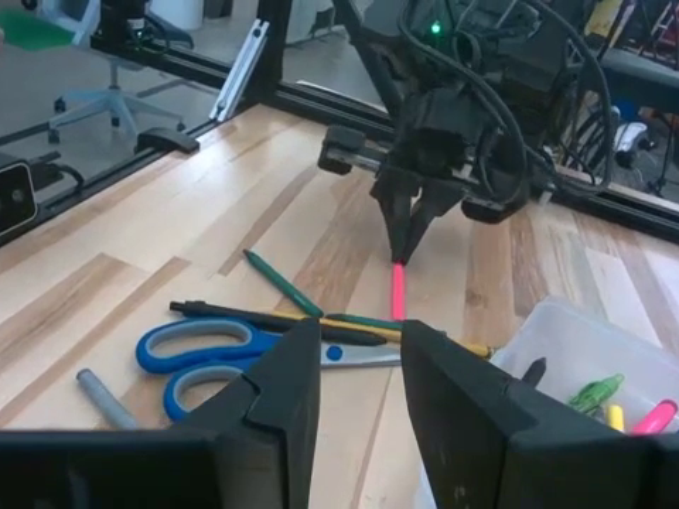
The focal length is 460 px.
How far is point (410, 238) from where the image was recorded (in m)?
0.40

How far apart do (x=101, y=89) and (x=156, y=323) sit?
263.3 cm

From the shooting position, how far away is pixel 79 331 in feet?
0.86

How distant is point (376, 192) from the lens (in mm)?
407

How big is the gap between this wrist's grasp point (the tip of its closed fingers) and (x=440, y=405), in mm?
32

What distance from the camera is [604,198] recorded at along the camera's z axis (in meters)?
0.64

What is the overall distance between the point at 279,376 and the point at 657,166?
4.05 metres

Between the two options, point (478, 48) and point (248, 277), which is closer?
point (248, 277)

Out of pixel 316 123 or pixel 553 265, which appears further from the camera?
pixel 316 123

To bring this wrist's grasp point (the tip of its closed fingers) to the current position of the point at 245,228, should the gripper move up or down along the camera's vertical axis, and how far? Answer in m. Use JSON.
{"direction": "up", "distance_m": 0.042}

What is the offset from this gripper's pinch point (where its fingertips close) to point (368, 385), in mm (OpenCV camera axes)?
(12, 62, 177)

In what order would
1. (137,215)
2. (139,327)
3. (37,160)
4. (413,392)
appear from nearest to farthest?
(413,392), (139,327), (37,160), (137,215)

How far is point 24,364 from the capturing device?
235 millimetres

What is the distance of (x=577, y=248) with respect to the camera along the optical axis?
1.735 feet

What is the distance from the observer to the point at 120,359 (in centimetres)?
25.4

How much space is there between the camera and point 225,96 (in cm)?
58.1

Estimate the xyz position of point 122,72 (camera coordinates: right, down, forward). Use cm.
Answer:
(-118.9, -99.5, 244.8)

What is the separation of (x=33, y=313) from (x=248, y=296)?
0.13 metres

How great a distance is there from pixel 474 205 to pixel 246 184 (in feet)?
0.72

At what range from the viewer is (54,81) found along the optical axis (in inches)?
101.94

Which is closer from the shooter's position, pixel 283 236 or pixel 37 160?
pixel 37 160

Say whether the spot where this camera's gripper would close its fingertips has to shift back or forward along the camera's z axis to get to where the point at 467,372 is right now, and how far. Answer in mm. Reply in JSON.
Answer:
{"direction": "back", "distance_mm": 32}

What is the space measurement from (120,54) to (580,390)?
2.401 ft

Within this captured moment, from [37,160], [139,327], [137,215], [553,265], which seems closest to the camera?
[139,327]

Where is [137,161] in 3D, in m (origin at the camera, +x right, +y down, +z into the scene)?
(-0.198, -0.091, 0.441)

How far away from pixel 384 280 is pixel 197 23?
3665mm

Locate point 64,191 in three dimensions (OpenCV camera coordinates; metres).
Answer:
(-0.226, -0.052, 0.364)
